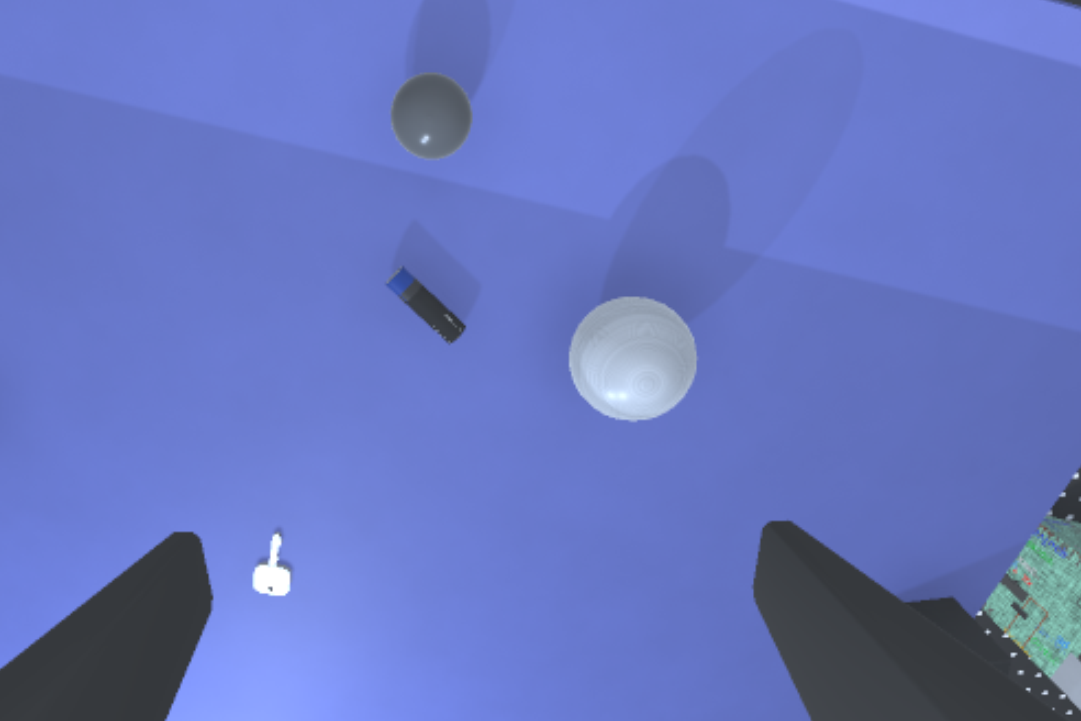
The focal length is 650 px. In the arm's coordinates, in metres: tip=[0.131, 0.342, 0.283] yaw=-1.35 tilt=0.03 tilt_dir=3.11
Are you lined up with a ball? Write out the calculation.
Ball: at (431, 115)
Where the gripper would land: (476, 227)
Error right in the picture ~ -0.020 m
Error up in the picture ~ 0.060 m
Picture right, in the arm's axes = (cos(yaw), sin(yaw)) = (cos(-1.35), sin(-1.35)) = (0.219, -0.976)
Picture up, in the arm's axes = (-sin(yaw), cos(yaw)) = (0.976, 0.219)
Move = error right * picture right + error up * picture up = -0.020 * (0.219, -0.976) + 0.060 * (0.976, 0.219) = (0.054, 0.033) m
Goal = tip + move = (0.131, 0.342) + (0.054, 0.033) = (0.185, 0.375) m
Length of the move = sqrt(0.054**2 + 0.033**2) = 0.063 m
Lined up (within 0.02 m)? 0.063 >= 0.02, so no
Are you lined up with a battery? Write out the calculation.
Battery: at (425, 304)
Where the gripper would land: (476, 227)
Error right in the picture ~ -0.029 m
Error up in the picture ~ -0.040 m
Picture right, in the arm's axes = (cos(yaw), sin(yaw)) = (cos(-1.35), sin(-1.35)) = (0.219, -0.976)
Picture up, in the arm's axes = (-sin(yaw), cos(yaw)) = (0.976, 0.219)
Move = error right * picture right + error up * picture up = -0.029 * (0.219, -0.976) + (-0.040) * (0.976, 0.219) = (-0.045, 0.020) m
Goal = tip + move = (0.131, 0.342) + (-0.045, 0.020) = (0.086, 0.362) m
Length of the move = sqrt((-0.045)**2 + 0.020**2) = 0.049 m
Lined up (within 0.02 m)? 0.049 >= 0.02, so no
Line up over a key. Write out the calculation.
Key: at (273, 572)
Where the gripper would land: (476, 227)
Error right in the picture ~ -0.145 m
Error up in the picture ~ -0.234 m
Picture right, in the arm's axes = (cos(yaw), sin(yaw)) = (cos(-1.35), sin(-1.35)) = (0.219, -0.976)
Picture up, in the arm's axes = (-sin(yaw), cos(yaw)) = (0.976, 0.219)
Move = error right * picture right + error up * picture up = -0.145 * (0.219, -0.976) + (-0.234) * (0.976, 0.219) = (-0.260, 0.090) m
Goal = tip + move = (0.131, 0.342) + (-0.260, 0.090) = (-0.129, 0.432) m
Length of the move = sqrt((-0.260)**2 + 0.090**2) = 0.275 m
Already lined up (within 0.02 m)? 0.275 >= 0.02, so no
